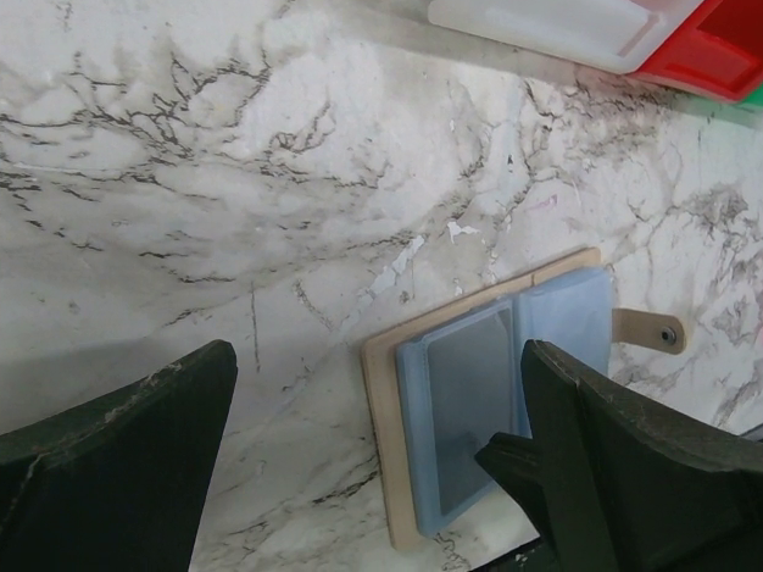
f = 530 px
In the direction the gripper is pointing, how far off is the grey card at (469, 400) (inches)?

1.2 inches

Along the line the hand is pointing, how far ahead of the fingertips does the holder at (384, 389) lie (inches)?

1.0 inches

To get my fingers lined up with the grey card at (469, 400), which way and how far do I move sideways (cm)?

right: 3.6 centimeters

